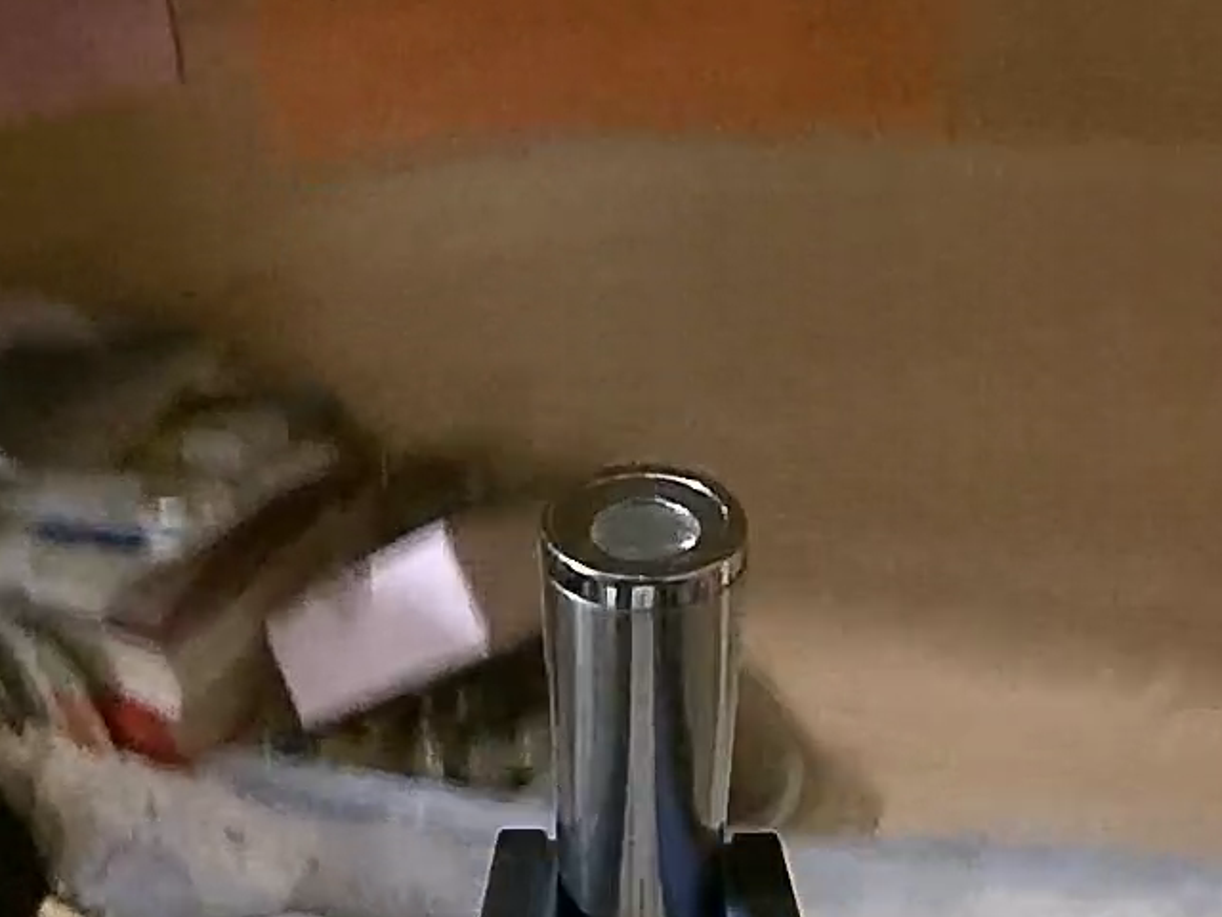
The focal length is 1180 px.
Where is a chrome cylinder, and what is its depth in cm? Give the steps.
Location: (640, 770)
Opposite edges: (556, 827), (724, 827)
Size in the image = 724 - 556 = 168 px
Real size ≈ 1.5 cm
Distance from the camera = focal length × real size / size in the image = 1180 × 1.5 / 168 = 10.5 cm
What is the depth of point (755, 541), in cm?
35.0
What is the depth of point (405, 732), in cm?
33.4
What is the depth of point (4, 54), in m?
0.35
